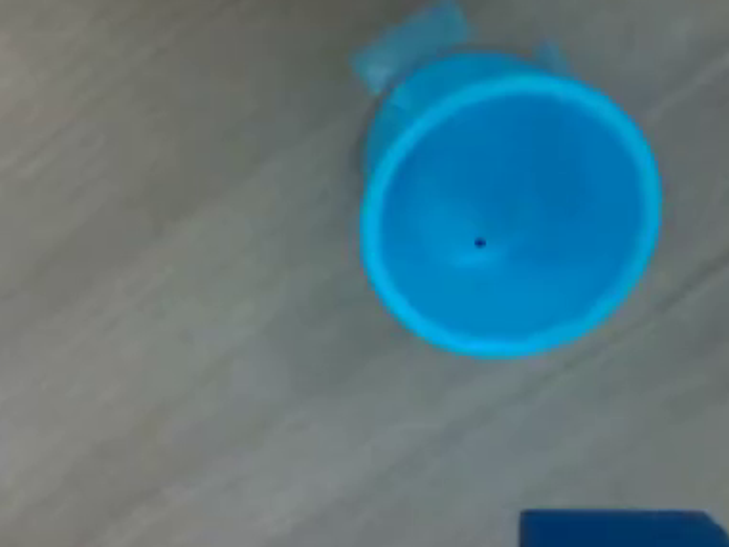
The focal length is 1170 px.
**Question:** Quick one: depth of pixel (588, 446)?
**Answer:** roughly 507 millimeters

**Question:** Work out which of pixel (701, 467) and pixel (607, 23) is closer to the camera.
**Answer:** pixel (607, 23)

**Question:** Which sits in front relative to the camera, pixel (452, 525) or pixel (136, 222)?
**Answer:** pixel (136, 222)

